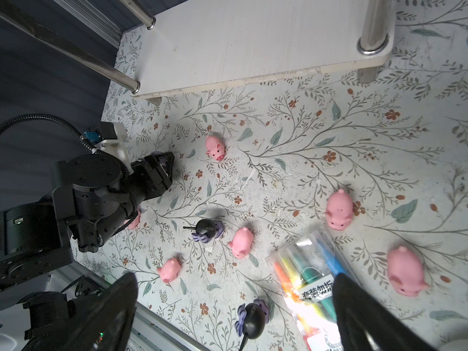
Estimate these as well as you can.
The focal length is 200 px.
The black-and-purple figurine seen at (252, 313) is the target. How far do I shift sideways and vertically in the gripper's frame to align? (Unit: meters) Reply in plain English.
It's 0.024 m to the right and 0.179 m down in the gripper's frame.
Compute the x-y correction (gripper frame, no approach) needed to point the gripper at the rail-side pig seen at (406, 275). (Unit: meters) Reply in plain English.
The sideways and vertical offset from the gripper's axis to the rail-side pig seen at (406, 275) is 0.183 m to the right and 0.099 m down.
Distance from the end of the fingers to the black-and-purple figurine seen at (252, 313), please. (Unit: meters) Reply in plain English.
The gap is 0.200 m.
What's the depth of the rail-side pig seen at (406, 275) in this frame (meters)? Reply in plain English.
Depth: 0.208 m.
